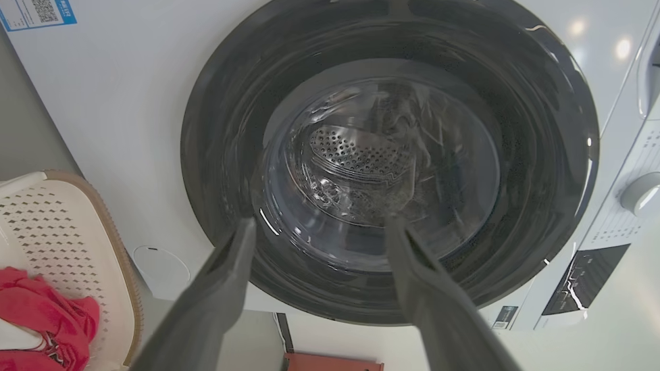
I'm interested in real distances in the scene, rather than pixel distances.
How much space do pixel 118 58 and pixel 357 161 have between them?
1.050ft

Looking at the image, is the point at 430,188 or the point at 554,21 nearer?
the point at 554,21

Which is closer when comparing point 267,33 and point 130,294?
point 267,33

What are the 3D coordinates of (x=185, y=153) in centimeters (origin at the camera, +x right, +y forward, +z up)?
(-17.9, 40.0, 4.0)

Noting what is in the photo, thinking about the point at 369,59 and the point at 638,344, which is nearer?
the point at 369,59

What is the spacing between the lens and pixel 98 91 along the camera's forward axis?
403 mm

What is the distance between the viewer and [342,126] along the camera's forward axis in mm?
417

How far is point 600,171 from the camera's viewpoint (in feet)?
1.215

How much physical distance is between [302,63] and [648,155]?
0.392 m

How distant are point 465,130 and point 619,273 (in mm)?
496

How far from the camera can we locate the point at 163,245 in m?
0.566

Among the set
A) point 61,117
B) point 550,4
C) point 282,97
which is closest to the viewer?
point 550,4

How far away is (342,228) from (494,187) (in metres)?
0.226

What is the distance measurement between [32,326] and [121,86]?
309 millimetres

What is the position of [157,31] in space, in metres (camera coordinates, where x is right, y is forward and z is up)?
(-0.188, 0.346, 0.169)

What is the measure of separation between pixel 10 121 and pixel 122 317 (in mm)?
307

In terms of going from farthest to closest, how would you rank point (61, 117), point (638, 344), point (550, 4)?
point (638, 344) → point (61, 117) → point (550, 4)

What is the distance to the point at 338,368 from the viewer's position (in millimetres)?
1467

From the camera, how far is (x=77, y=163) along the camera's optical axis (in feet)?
1.595

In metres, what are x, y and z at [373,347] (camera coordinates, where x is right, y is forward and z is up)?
(0.187, 1.415, -0.692)

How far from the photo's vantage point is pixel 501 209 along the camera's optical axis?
402 millimetres

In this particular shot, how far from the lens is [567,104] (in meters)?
0.304

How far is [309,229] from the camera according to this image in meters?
0.497
